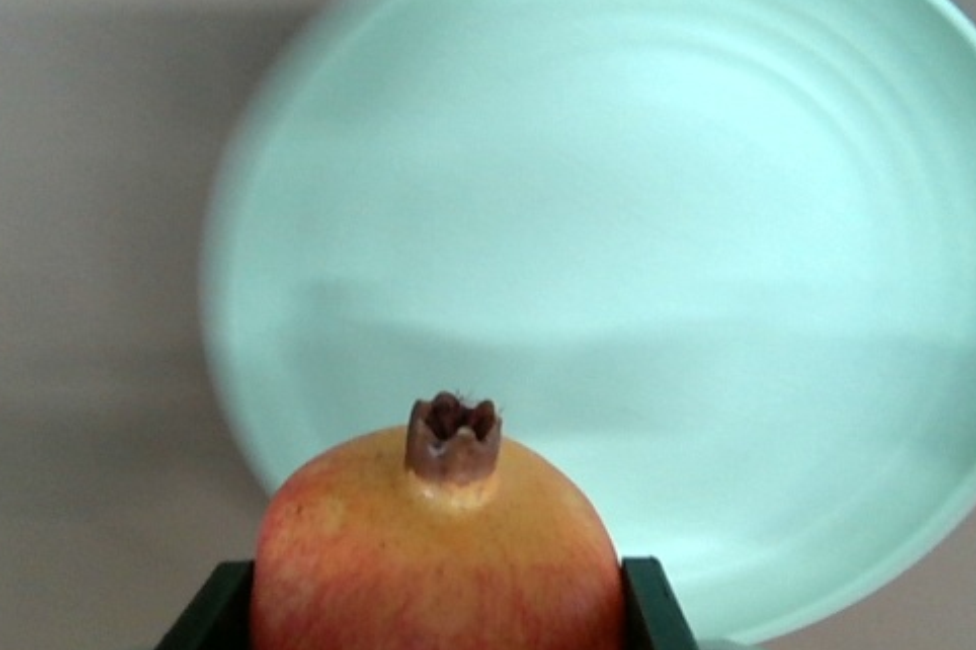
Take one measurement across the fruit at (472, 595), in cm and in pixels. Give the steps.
Physical size ≈ 6.8 cm
Endpoints: (254, 595), (620, 595)
Size in pixels = 620 - 254 = 366 px
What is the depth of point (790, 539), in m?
0.245
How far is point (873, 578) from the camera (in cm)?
24.0
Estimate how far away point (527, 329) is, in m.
0.228
